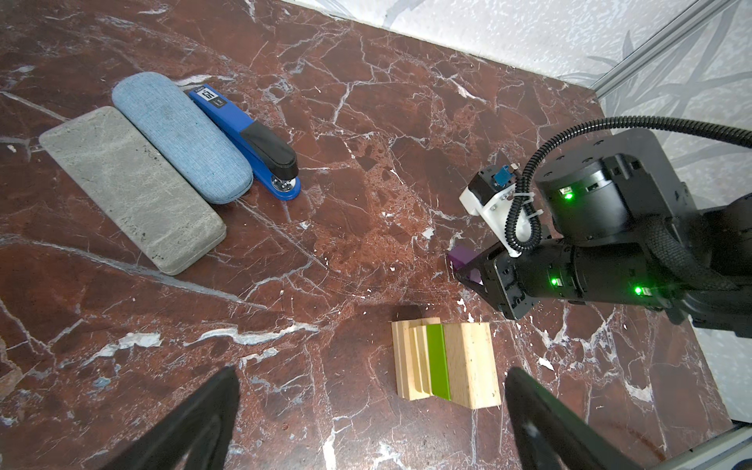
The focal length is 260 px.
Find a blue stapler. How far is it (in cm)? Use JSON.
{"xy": [267, 152], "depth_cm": 27.7}
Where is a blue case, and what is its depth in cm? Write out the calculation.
Position in the image: (178, 129)
Edges: (163, 155), (205, 114)
Span in pixels = √((205 - 163)² + (155 - 114)²) = 59 px
Real span ≈ 5.9 cm
Distance from the camera = focal length × real span / span in pixels = 260 × 5.9 / 59 = 26.0 cm
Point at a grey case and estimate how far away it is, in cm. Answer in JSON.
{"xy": [100, 149], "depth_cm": 24.8}
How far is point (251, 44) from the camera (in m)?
0.38
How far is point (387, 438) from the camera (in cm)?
28.5
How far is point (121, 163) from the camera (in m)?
0.25
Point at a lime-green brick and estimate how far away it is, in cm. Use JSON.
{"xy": [434, 330], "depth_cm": 25.9}
